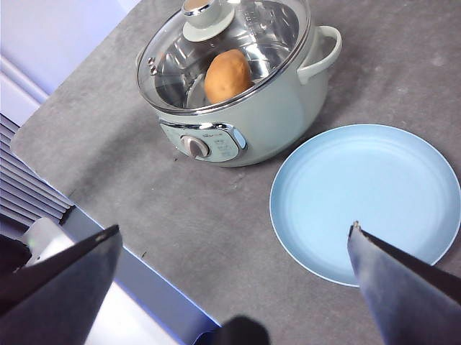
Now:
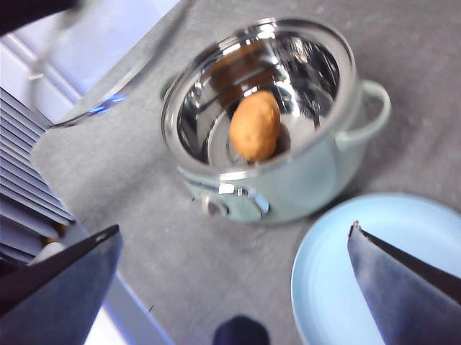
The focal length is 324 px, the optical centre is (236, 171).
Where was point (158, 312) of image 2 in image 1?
[150, 256]
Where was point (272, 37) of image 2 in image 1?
[239, 2]
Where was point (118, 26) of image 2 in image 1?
[88, 29]
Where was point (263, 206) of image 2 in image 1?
[239, 141]
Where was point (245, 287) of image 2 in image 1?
[229, 223]
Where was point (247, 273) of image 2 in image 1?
[230, 211]
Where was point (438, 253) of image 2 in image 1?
[393, 167]
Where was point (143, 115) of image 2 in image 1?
[121, 95]
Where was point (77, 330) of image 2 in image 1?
on the gripper
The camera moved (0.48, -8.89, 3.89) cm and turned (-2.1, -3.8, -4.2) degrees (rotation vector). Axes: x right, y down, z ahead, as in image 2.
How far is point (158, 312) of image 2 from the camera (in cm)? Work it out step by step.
Match in image 1: (150, 256)
Lens distortion: small
Without the rotation = (150, 256) rotated by (2.1, 3.8, 4.2) degrees = (168, 237)
Parallax in y = 237 - 312 = -75 px
Pixels from centre = 237 - 171 = 66 px
Depth = (focal length * move down - pixels from centre * move ahead) / parallax = (324 * (-8.89) - 66 * 3.89) / (-75) = (-2880.36 - 256.74) / (-75) = -3137.1 / (-75) = 41.8 cm
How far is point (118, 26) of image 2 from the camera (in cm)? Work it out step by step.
Match in image 1: (88, 29)
Lens distortion: small
Without the rotation = (88, 29) rotated by (2.1, 3.8, 4.2) degrees = (122, 9)
Parallax in y = 9 - 26 = -17 px
Pixels from centre = 9 - 171 = -162 px
Depth = (focal length * move down - pixels from centre * move ahead) / parallax = (324 * (-8.89) - (-162) * 3.89) / (-17) = (-2880.36 - (-630.18)) / (-17) = -2250.18 / (-17) = 132.4 cm
